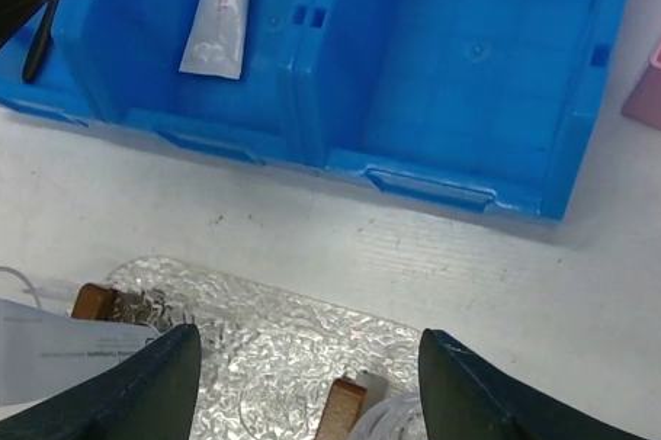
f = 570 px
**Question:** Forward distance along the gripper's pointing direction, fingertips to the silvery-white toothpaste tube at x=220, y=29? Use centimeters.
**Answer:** approximately 31.8 centimeters

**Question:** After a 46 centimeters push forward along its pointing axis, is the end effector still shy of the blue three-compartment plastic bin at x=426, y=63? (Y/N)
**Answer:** N

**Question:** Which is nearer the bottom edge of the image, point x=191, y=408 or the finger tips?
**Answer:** point x=191, y=408

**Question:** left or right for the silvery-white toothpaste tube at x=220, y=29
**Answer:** left

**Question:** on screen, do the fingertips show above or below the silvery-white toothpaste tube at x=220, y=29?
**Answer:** below

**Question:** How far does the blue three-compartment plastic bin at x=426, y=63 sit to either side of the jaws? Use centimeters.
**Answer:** right 7.7 centimeters

